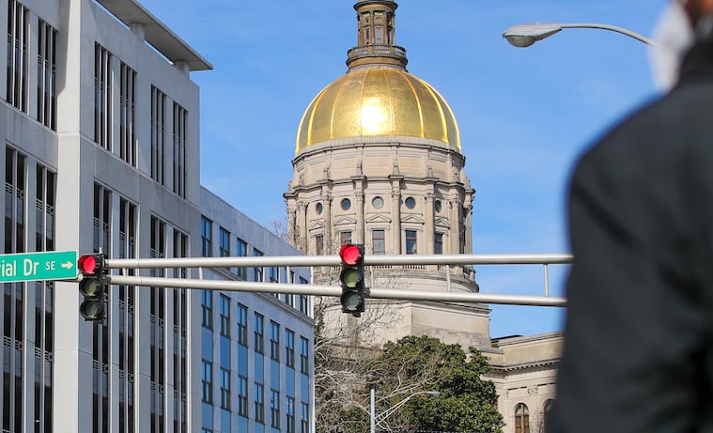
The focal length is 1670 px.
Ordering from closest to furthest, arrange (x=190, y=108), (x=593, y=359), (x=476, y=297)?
1. (x=593, y=359)
2. (x=476, y=297)
3. (x=190, y=108)

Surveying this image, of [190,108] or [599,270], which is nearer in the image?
[599,270]

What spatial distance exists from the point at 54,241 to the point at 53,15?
862 cm

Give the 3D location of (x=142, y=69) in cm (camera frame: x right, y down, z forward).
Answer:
(-910, -623, 7067)

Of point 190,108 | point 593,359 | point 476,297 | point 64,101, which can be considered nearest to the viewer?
point 593,359

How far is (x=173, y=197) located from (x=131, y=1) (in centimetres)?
938

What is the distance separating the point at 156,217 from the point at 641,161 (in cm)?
6937

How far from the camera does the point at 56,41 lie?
6382 centimetres

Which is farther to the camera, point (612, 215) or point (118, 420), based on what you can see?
point (118, 420)

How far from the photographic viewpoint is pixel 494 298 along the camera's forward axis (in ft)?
79.6

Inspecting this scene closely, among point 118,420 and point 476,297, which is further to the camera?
point 118,420

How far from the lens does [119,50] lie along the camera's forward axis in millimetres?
68197

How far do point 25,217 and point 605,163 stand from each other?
5900cm

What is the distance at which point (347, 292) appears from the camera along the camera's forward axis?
74.9ft

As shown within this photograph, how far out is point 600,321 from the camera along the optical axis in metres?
2.63

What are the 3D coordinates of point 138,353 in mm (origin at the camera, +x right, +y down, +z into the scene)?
(-8925, 5618, 67881)

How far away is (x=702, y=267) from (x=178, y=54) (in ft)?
247

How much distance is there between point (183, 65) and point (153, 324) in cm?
1388

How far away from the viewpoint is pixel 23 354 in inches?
2331

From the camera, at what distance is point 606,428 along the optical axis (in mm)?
2586

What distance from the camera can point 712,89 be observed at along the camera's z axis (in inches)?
104

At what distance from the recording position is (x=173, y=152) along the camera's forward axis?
74278 mm

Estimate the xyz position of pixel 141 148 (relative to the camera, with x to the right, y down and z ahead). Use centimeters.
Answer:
(-907, -286, 7002)
